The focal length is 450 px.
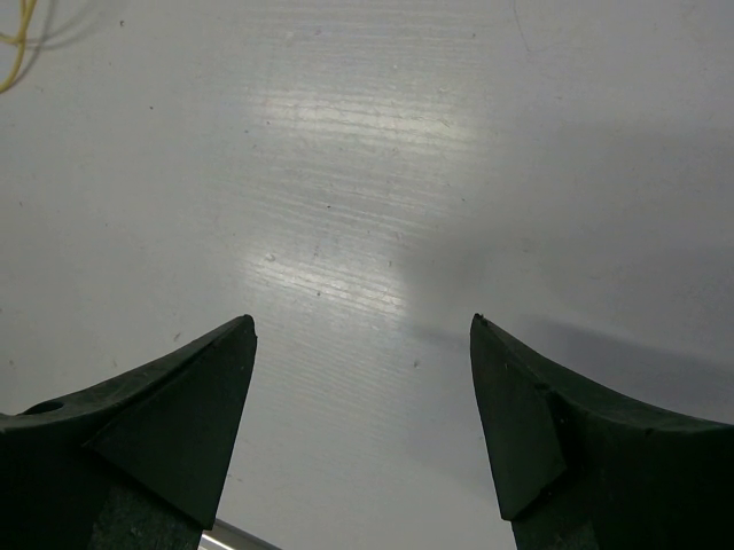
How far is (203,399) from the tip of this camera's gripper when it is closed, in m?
0.057

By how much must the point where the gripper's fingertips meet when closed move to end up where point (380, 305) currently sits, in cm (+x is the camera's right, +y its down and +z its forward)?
(0.7, -0.3, 7.0)

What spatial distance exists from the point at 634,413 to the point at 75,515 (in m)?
0.086

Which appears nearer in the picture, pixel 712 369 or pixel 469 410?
pixel 712 369

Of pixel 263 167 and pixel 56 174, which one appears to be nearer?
pixel 263 167

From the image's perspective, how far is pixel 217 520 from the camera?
28.0 cm

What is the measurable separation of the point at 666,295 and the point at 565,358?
46mm

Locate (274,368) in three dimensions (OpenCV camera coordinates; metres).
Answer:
(-0.055, 0.052, 0.246)

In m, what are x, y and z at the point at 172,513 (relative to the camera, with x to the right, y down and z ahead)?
(-0.041, 0.049, 0.090)

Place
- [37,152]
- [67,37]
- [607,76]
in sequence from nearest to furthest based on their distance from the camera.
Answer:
[607,76] < [67,37] < [37,152]

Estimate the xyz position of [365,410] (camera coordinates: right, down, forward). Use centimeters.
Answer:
(-0.5, 7.1, 23.0)

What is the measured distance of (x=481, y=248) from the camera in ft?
0.651

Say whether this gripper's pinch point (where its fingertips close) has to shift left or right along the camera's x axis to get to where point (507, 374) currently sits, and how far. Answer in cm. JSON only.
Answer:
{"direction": "right", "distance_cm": 3.6}

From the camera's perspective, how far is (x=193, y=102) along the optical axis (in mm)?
239

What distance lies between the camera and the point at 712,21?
0.159 metres

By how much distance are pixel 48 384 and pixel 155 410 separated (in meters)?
0.305

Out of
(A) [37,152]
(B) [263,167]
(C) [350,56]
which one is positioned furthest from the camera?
(A) [37,152]

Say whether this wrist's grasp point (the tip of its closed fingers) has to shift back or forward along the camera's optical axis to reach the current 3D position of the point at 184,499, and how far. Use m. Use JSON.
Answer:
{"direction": "back", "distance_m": 0.054}

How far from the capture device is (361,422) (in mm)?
232

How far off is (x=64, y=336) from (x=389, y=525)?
9.65 inches

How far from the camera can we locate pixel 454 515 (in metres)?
0.222

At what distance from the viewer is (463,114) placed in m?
0.192

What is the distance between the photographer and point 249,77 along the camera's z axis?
8.87 inches

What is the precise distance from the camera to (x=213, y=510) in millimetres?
113

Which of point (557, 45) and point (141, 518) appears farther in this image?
point (557, 45)

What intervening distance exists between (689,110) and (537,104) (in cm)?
5.4

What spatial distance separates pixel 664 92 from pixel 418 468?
19.6 centimetres
